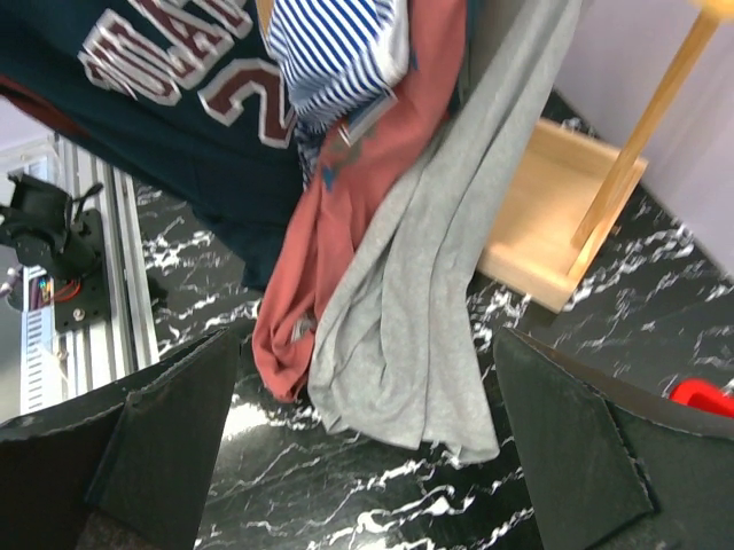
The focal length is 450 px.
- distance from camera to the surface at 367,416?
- Maybe 48.5 cm.
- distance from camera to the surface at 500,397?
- Maybe 50.8 cm.
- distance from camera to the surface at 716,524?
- Maybe 5.9 cm.
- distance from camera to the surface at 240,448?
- Maybe 50.2 cm.
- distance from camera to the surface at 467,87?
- Maybe 44.6 cm.
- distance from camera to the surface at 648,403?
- Maybe 8.3 cm.
